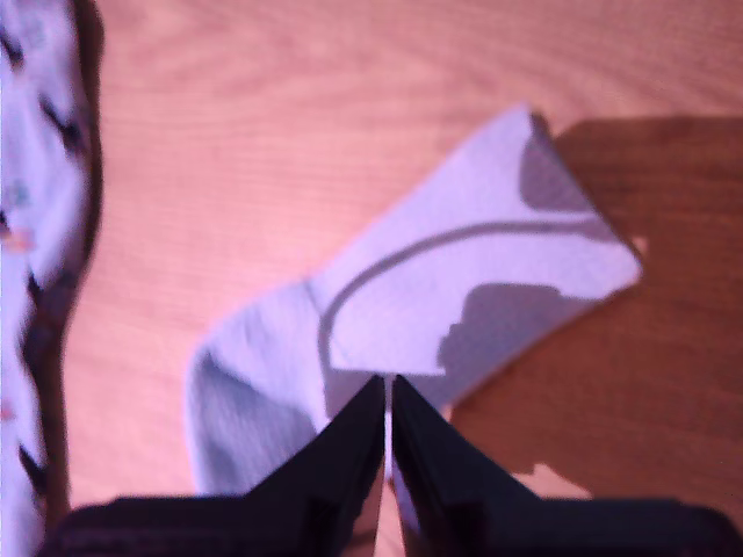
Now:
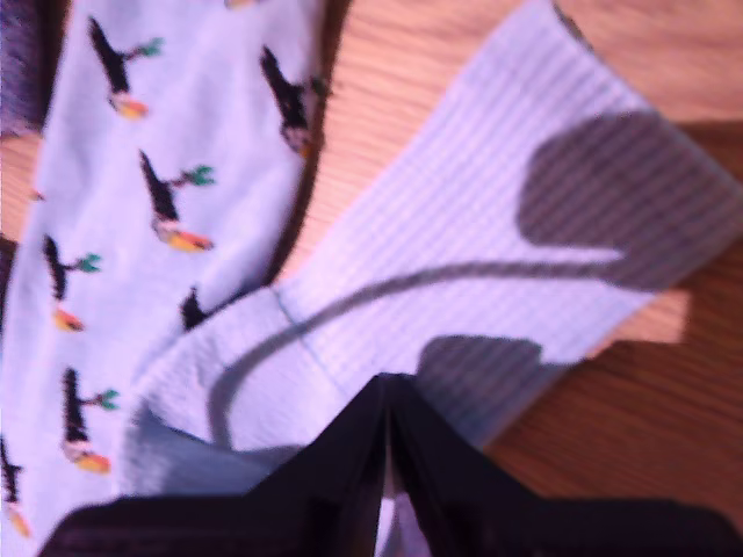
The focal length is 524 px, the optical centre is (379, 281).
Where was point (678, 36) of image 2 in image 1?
[289, 69]
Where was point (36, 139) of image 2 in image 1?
out of view
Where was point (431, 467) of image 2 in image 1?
on the gripper
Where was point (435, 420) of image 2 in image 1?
on the gripper
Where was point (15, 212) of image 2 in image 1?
out of view
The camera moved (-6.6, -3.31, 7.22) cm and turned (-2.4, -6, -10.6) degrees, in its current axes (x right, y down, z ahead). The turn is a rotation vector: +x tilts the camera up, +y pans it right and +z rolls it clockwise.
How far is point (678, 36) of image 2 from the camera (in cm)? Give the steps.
Match in image 1: (289, 69)
Lens distortion: small
With the camera's turn undone = (289, 69) rotated by (2.4, 6, 10.6) degrees = (386, 37)
Disparity in x = 386 - 678 = -292 px
Pixels from centre = 386 - 379 = 7 px
Depth = (focal length · move right - pixels from centre · move ahead) / disparity = (524 · (-6.6) - 7 · 7.22) / (-292) = (-3458.4 - 50.54) / (-292) = -3508.94 / (-292) = 12.0 cm
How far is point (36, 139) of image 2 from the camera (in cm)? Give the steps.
Match in image 1: out of view, so can't triangulate
Estimated depth ≈ 16.4 cm
